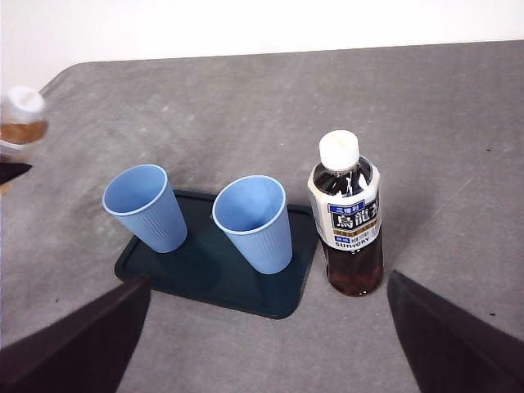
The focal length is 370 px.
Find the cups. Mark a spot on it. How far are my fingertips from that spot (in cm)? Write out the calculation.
Where the fingertips would meet: pixel (271, 283), depth ~ 12.3 cm
Cups: pixel (145, 209), depth ~ 43.6 cm
Forward = object depth - fingertip depth = 43.6 - 12.3 = 31.3 cm
Right of the fingertips ~ -14.6 cm
Down from the fingertips ~ -1.3 cm
Total distance = sqrt(forward**2 + right**2 + down**2) = sqrt(31.3**2 + (-14.6)**2 + (-1.3)**2) = 34.6 cm
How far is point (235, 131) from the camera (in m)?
0.662
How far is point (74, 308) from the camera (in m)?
0.492
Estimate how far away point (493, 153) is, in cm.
50.6
